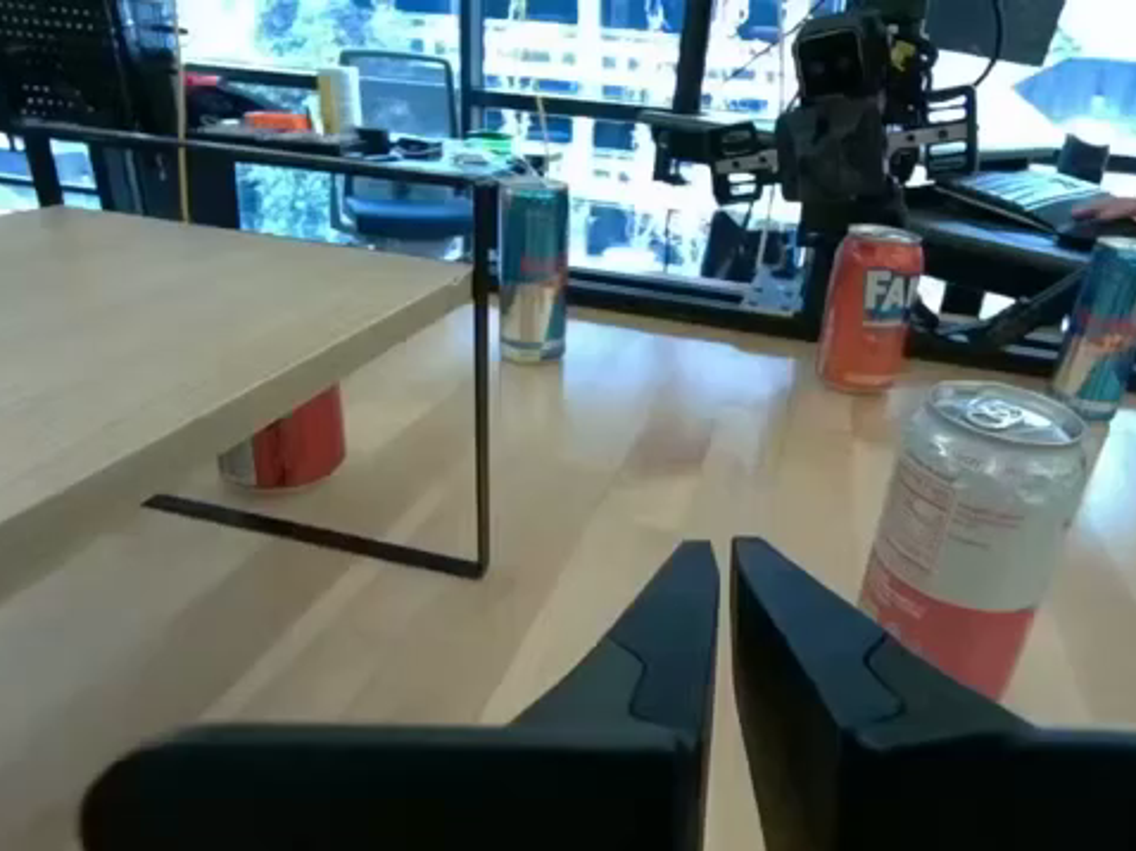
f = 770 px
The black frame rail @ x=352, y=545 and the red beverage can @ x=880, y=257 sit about 16.2 in from each other.
